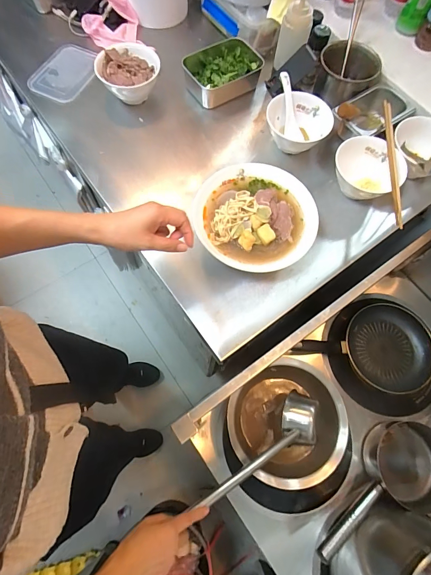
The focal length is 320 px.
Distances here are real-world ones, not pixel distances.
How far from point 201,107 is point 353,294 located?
581 millimetres

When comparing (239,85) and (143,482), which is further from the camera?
(143,482)

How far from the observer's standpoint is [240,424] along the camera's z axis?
0.806 m

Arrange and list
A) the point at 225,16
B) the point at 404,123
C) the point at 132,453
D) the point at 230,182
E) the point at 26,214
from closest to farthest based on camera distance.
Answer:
the point at 26,214 < the point at 230,182 < the point at 404,123 < the point at 225,16 < the point at 132,453

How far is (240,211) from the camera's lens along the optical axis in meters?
0.599

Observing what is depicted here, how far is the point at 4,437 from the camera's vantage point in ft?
0.856

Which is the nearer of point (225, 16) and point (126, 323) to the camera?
point (225, 16)

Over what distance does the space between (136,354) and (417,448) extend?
3.222ft

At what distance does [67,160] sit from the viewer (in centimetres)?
94.7

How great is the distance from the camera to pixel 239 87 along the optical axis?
0.790 m

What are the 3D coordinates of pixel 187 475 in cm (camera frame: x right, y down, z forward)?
(-10.1, 68.3, 117.5)

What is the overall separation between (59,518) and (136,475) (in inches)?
35.48

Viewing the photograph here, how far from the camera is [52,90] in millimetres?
779

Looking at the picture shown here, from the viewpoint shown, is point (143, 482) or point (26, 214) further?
point (143, 482)

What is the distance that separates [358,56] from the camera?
0.789 m

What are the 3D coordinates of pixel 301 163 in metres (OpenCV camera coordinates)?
(0.209, -0.302, 0.789)

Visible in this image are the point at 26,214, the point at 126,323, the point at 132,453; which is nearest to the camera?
the point at 26,214

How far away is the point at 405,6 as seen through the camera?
844mm

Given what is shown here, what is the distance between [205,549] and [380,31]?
57.29 inches

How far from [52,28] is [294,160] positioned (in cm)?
79.4

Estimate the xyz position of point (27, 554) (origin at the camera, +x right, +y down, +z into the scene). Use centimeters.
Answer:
(-20.6, 29.2, 35.4)

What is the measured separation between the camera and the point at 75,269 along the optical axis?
146.0 centimetres

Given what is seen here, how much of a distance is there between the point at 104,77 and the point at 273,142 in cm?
41.4
